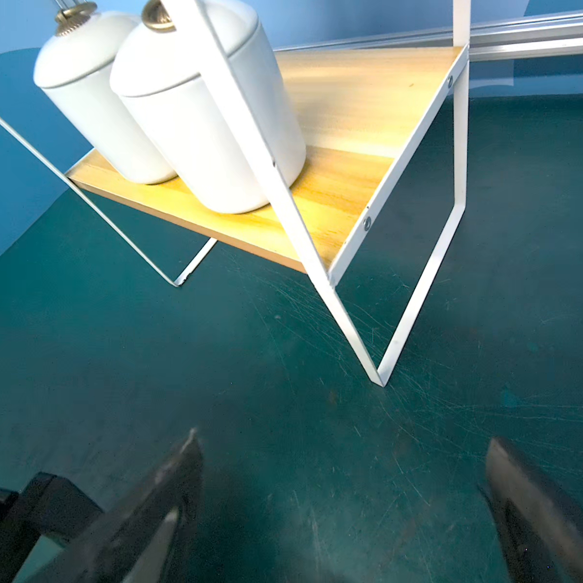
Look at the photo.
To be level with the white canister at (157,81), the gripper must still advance 9.8 centimeters.
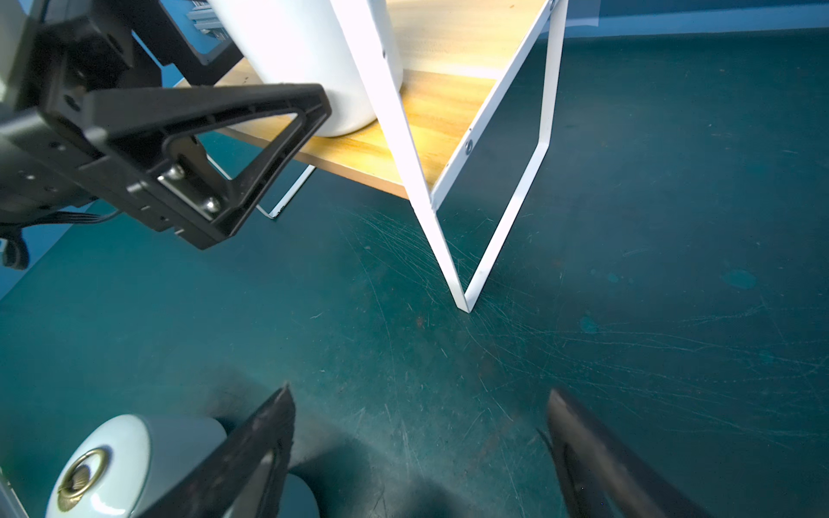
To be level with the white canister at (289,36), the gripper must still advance 8.9 centimeters.
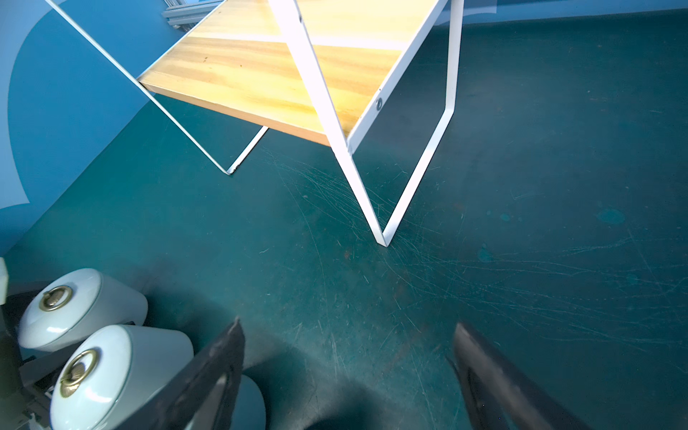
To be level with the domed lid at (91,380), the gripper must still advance 5.0 centimeters.
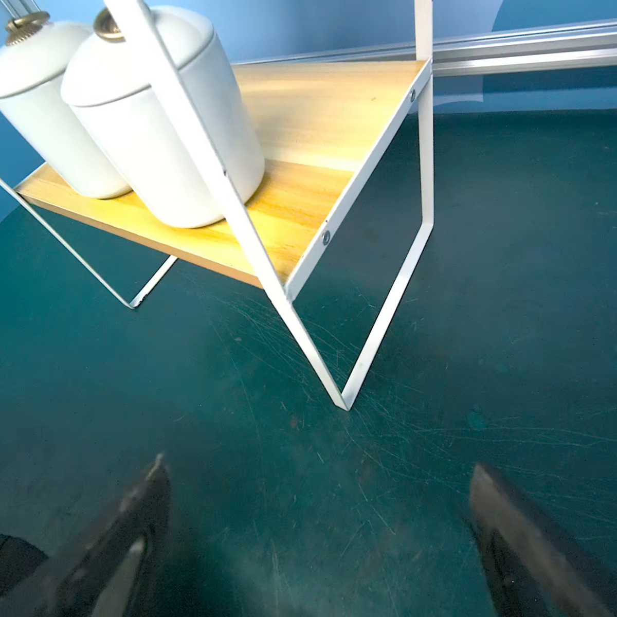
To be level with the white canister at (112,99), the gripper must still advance 10.2 centimeters.
